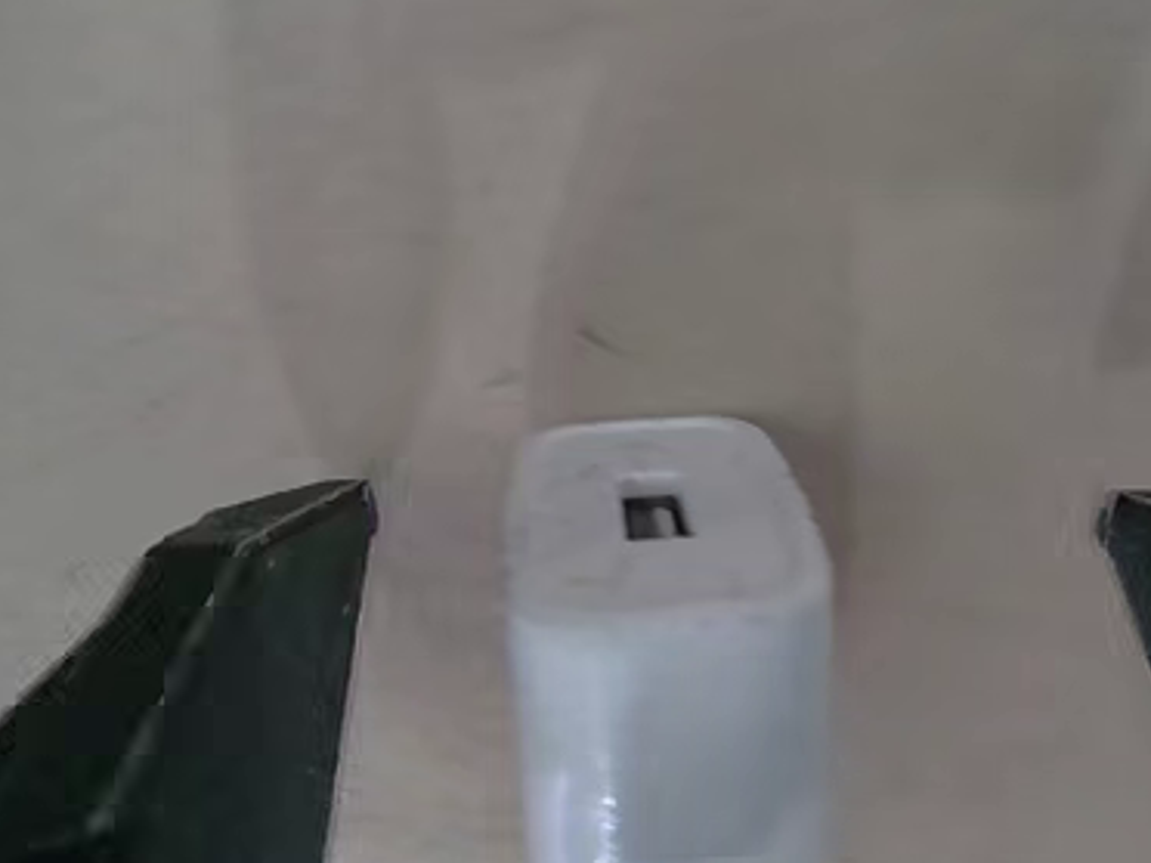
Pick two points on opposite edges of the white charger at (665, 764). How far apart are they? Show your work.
Real size: about 2.2 cm
Opposite edges: (521, 764), (824, 764)
Size in the image = 824 - 521 = 303 px
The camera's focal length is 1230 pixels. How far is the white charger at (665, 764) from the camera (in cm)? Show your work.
Distance from the camera = focal length * real size / size in the image = 1230 * 2.2 / 303 = 8.9 cm
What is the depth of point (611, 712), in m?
0.08
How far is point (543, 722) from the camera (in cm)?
8.6
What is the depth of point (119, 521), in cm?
11.1
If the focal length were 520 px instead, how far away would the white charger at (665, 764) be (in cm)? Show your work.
Distance from the camera = focal length * real size / size in the image = 520 * 2.2 / 303 = 3.8 cm
